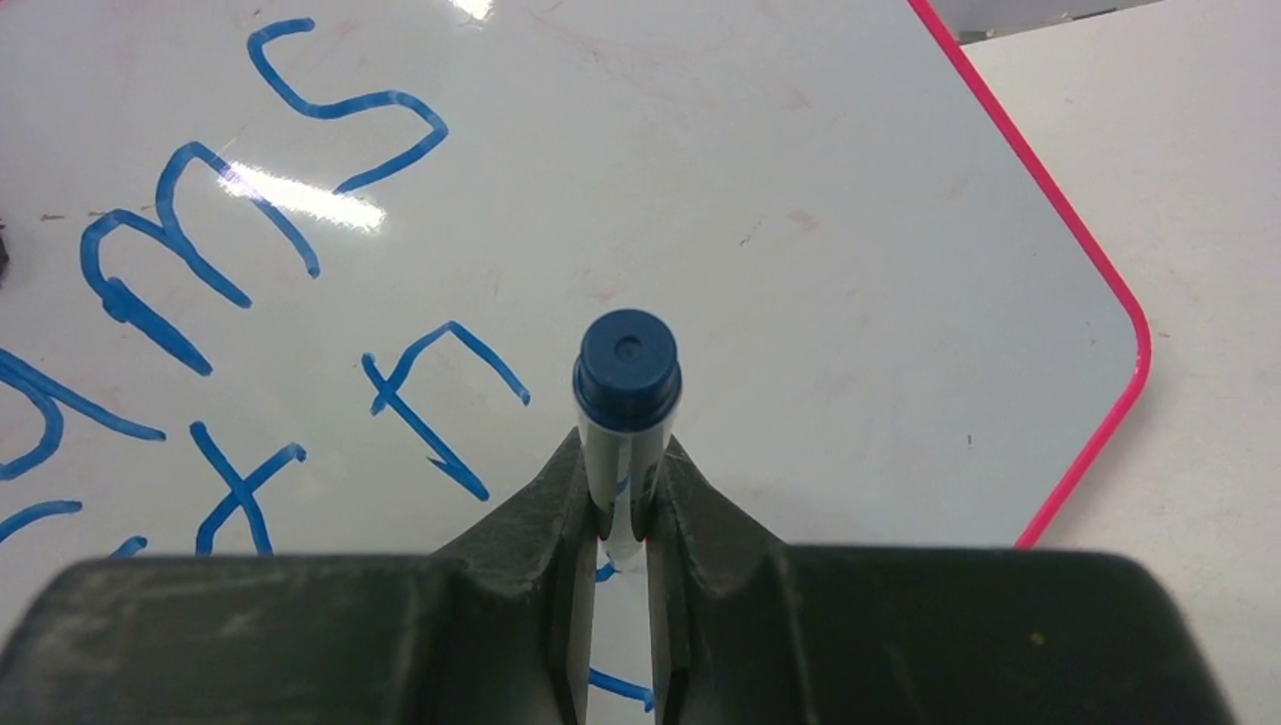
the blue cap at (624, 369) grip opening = 1.2 cm
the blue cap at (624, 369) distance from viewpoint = 7.1 cm
